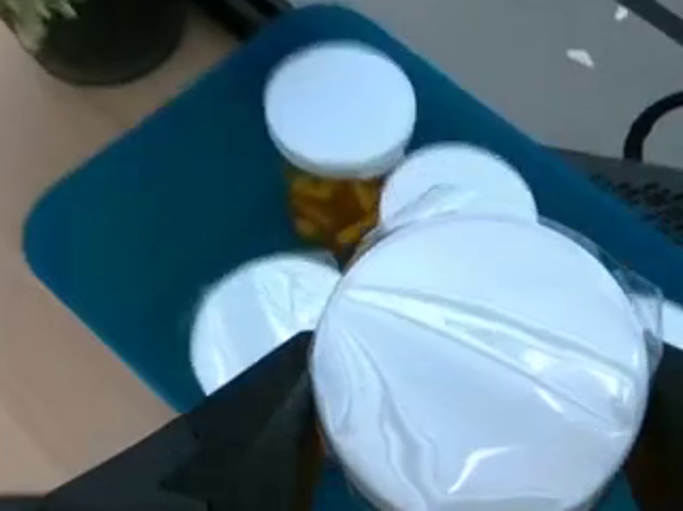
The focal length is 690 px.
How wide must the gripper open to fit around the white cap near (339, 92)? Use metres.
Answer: 0.044 m
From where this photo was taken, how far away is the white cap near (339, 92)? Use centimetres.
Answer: 20.6 cm
